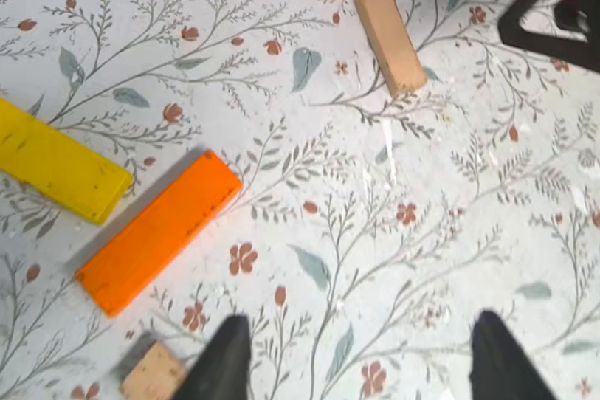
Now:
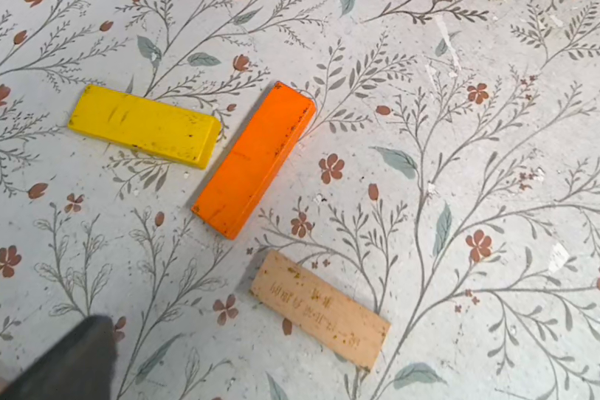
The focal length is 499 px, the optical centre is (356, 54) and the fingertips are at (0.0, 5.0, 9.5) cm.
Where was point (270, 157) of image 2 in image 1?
[180, 233]
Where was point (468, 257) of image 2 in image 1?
[359, 389]
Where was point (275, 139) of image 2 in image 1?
[191, 215]
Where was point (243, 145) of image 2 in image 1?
[153, 212]
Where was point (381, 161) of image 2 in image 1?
[296, 264]
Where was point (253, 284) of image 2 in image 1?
[126, 379]
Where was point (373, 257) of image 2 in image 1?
[263, 369]
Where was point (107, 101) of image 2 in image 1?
[6, 119]
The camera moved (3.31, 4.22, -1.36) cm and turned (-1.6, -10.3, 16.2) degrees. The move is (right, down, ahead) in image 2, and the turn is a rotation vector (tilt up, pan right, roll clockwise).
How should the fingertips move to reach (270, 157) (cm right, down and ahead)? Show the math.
Match in image 1: (180, 233)
Lens distortion: small
With the camera's turn undone = (180, 233) rotated by (1.6, 10.3, -16.2) degrees = (327, 239)
Shift in y = 239 − 157 = 82 px
Pixels from centre = 239 − 54 = 185 px
Depth = (focal length × move down − pixels from centre × move ahead) ÷ shift = (499 × 4.22 − 185 × (-1.36)) ÷ 82 = (2105.78 − (-251.6)) ÷ 82 = 2357.38 ÷ 82 = 28.7 cm
Right of the camera ≈ -4.9 cm
Down from the camera ≈ 5.6 cm
From the fingertips = (right, down, depth) − fingertips = (-4.9, 5.6, 28.7) − (0.0, 5.0, 9.5) = (-4.9, 0.6, 19.2) cm
Between the fingers? no
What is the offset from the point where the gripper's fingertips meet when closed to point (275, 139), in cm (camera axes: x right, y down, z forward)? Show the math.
Match in image 1: (191, 215)
Lens distortion: small
With the camera's turn undone = (191, 215) rotated by (1.6, 10.3, -16.2) degrees = (332, 220)
Shift in y = 220 − 139 = 81 px
Pixels from centre = 220 − 54 = 166 px
Depth = (focal length × move down − pixels from centre × move ahead) ÷ shift = (499 × 4.22 − 166 × (-1.36)) ÷ 81 = (2105.78 − (-225.76)) ÷ 81 = 2331.54 ÷ 81 = 28.8 cm
Right of the camera ≈ -4.7 cm
Down from the camera ≈ 4.6 cm
From the fingertips = (right, down, depth) − fingertips = (-4.7, 4.6, 28.8) − (0.0, 5.0, 9.5) = (-4.7, -0.4, 19.3) cm
Between the fingers? no
